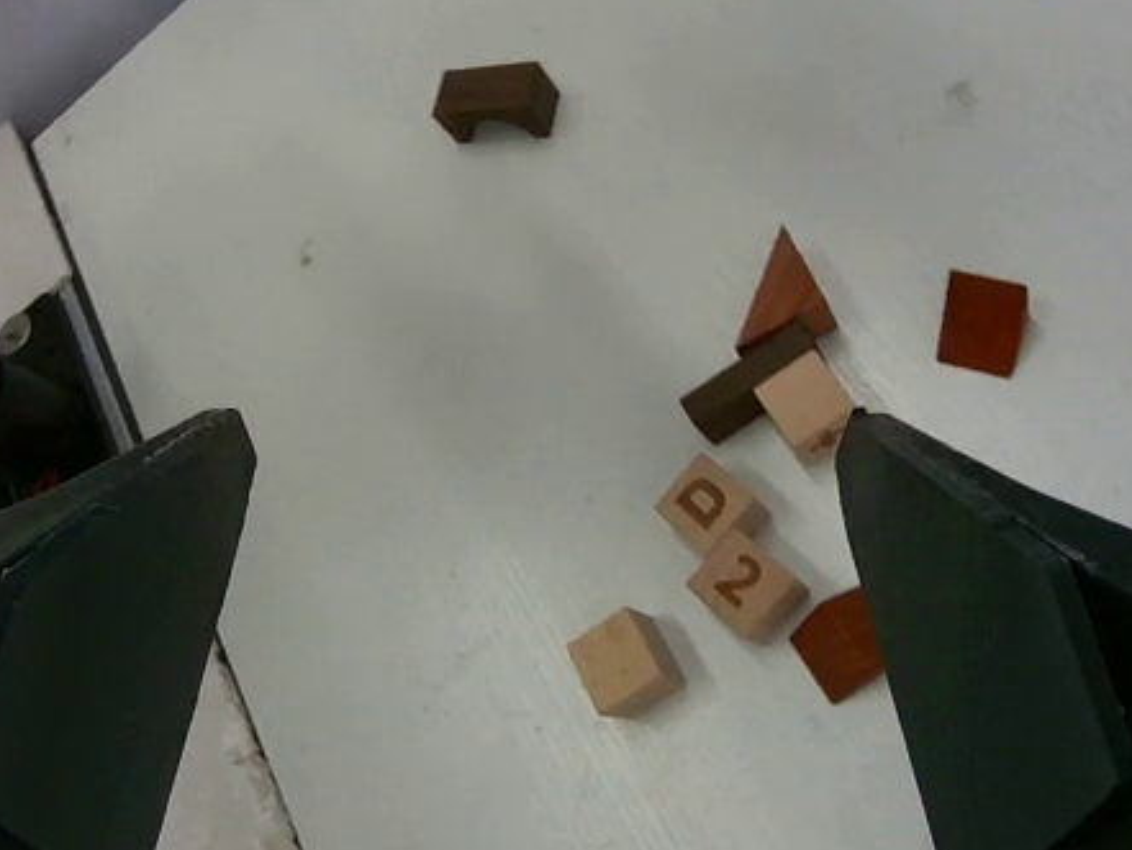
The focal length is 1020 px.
Would pulling the red-brown cube located at <984, 322> toward the red wedge mean dragging it to the left in the image? -> Yes.
An arrow drawn on the photo from the red-brown cube located at <984, 322> to the red wedge points which way horizontally, right or left? -> Left.
If you swept your eyes down from the top edge of the picture, which of the plain pale cube located at <625, 663> or the red wedge would you come to first? -> The red wedge.
